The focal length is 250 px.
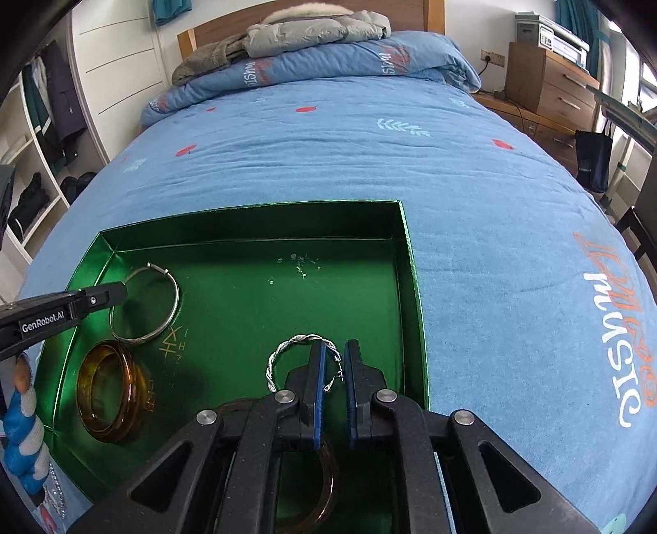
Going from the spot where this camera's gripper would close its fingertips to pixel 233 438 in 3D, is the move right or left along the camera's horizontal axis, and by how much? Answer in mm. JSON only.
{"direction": "left", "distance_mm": 30}

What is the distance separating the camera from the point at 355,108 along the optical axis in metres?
0.425

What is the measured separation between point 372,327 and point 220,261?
0.401 feet

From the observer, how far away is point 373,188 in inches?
9.11

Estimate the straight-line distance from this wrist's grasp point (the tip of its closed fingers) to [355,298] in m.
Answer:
0.038

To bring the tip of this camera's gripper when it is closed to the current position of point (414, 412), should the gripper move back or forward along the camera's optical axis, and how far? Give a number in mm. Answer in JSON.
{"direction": "back", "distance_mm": 64}

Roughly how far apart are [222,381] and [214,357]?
0.017 meters

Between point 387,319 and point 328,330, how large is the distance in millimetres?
35

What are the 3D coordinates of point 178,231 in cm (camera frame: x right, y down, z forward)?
(-13.2, -4.1, 18.3)

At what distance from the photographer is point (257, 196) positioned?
236 mm

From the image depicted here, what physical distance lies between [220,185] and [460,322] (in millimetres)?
280

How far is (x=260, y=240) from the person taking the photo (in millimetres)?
185

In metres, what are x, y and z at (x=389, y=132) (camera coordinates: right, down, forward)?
(0.083, -0.223, 0.330)

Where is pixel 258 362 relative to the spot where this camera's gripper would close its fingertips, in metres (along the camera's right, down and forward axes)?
(-0.044, 0.009, 0.003)

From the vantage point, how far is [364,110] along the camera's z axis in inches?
16.23

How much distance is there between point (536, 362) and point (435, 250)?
0.354 ft

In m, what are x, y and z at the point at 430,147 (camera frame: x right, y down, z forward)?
(0.132, -0.183, 0.296)

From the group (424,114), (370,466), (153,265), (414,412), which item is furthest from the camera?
(424,114)

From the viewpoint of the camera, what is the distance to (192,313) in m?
0.154

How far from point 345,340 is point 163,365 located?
119 mm

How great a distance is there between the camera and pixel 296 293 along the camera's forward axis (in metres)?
0.159

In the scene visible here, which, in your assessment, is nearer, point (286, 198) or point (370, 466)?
point (370, 466)

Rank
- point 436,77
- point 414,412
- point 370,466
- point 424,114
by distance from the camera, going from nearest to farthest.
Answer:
1. point 414,412
2. point 370,466
3. point 424,114
4. point 436,77

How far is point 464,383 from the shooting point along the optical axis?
0.381 feet

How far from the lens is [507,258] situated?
16.6cm

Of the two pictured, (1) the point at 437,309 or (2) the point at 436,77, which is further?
(2) the point at 436,77

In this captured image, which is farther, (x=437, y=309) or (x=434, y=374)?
(x=437, y=309)
